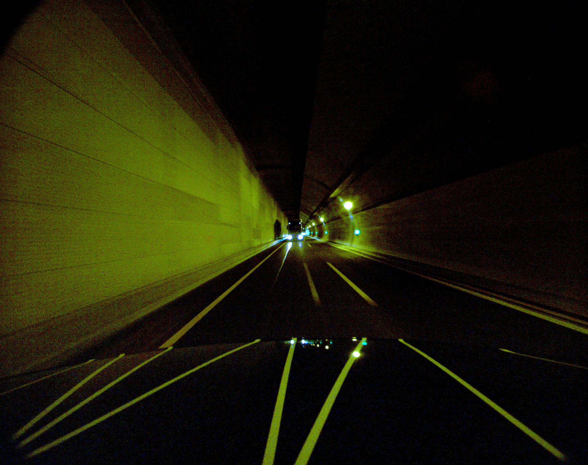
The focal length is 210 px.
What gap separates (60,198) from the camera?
3.42 metres

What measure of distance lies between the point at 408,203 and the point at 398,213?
4.14 ft

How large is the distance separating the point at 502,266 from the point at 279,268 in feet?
24.6

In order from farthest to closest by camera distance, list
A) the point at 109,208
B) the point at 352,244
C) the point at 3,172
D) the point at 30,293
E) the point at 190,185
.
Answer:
the point at 352,244
the point at 190,185
the point at 109,208
the point at 30,293
the point at 3,172

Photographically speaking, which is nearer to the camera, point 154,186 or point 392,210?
point 154,186

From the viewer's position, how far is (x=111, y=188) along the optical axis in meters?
4.38

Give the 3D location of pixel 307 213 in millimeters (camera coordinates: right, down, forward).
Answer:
(3094, -5416, 53542)

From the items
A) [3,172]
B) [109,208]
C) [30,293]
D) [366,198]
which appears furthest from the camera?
[366,198]

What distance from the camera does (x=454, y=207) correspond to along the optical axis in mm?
7118

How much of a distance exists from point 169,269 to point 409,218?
10.3m

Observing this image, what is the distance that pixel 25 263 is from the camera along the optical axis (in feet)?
9.65

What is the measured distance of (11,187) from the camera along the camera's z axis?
283 cm

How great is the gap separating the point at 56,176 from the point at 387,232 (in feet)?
43.7

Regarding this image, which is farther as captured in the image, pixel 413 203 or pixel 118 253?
pixel 413 203

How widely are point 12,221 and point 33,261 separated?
62 cm

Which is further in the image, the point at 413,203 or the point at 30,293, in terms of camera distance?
the point at 413,203

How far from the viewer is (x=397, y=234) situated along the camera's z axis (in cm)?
1130

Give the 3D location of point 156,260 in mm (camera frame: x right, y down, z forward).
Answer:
(-3797, 717, 5644)

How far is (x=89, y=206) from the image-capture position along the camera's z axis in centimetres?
390

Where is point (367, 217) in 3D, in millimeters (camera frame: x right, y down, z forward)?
(5541, -1326, 15802)

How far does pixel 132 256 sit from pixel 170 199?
7.44ft

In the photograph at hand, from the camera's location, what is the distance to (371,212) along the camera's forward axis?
1482 centimetres

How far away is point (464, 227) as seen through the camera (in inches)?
268
